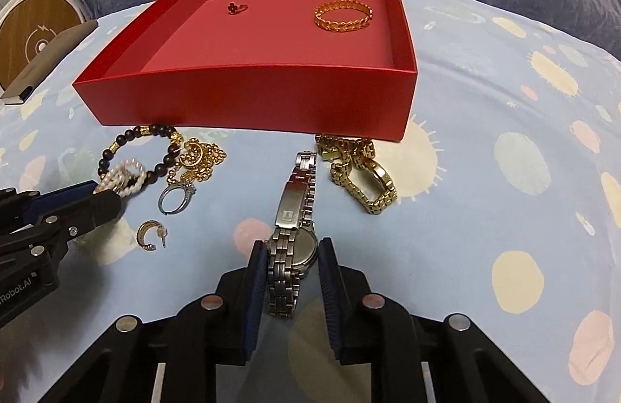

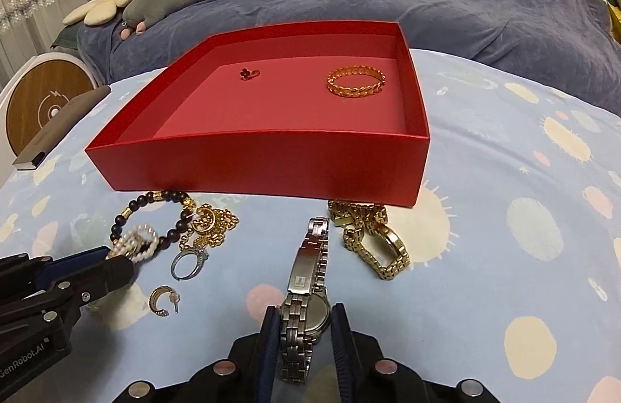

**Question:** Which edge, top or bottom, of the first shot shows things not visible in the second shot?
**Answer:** bottom

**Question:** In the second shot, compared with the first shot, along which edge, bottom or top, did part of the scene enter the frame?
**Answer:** top

